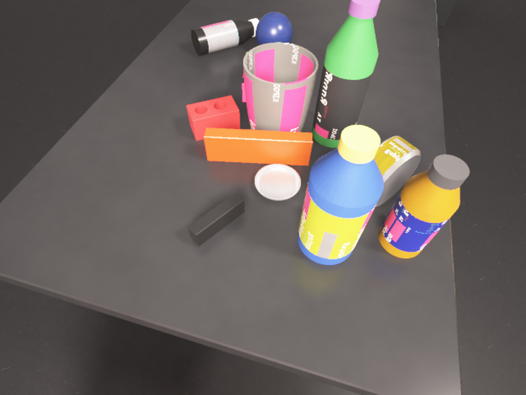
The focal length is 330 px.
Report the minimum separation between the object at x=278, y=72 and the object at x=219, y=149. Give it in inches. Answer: 0.6
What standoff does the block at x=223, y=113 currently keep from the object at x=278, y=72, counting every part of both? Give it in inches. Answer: 0.4
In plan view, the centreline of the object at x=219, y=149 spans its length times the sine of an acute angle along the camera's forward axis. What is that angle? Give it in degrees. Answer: 3
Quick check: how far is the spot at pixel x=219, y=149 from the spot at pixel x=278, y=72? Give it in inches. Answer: 5.7
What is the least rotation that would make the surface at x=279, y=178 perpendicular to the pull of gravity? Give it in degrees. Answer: 0
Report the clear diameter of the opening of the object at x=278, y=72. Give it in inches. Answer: 3.5
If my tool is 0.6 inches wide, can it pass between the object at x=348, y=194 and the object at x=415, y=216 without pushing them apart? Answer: Yes
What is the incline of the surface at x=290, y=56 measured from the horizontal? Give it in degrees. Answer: 88
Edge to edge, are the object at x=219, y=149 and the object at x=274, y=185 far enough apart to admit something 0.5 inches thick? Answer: No
